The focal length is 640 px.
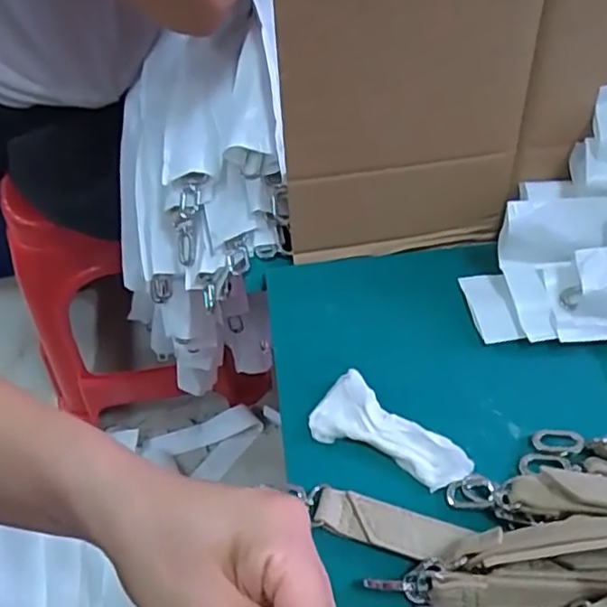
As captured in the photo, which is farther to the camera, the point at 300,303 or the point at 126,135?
the point at 126,135

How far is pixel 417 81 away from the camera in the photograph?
41.0 centimetres

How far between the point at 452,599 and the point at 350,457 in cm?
10.3

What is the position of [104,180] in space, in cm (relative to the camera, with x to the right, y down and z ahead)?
(-21.1, -13.0, 67.6)

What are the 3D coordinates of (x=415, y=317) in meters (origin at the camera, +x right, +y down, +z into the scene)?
(0.078, 0.010, 0.449)

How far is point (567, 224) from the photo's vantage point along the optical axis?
1.417ft

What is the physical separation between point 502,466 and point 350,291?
159 mm

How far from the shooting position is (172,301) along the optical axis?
62.7 cm

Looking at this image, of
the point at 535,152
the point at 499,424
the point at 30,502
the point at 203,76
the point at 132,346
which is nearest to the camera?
the point at 30,502

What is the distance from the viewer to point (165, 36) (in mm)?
599

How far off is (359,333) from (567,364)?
13.9 cm

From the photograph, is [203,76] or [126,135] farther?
[126,135]

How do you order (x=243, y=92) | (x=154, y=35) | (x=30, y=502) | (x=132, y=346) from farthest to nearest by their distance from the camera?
(x=132, y=346) > (x=154, y=35) > (x=243, y=92) > (x=30, y=502)

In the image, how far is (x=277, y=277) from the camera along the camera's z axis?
19.14 inches

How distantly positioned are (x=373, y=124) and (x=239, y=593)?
11.95 inches

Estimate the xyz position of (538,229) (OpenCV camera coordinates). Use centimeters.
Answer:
(16.0, -5.0, 43.6)

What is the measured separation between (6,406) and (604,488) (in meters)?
0.304

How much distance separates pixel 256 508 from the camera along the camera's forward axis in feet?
0.790

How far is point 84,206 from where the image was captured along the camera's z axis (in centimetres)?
77.1

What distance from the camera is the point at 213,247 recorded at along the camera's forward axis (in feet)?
1.724

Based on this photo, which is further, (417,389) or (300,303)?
(300,303)

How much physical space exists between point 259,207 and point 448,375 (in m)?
0.195

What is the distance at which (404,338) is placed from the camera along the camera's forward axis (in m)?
0.443
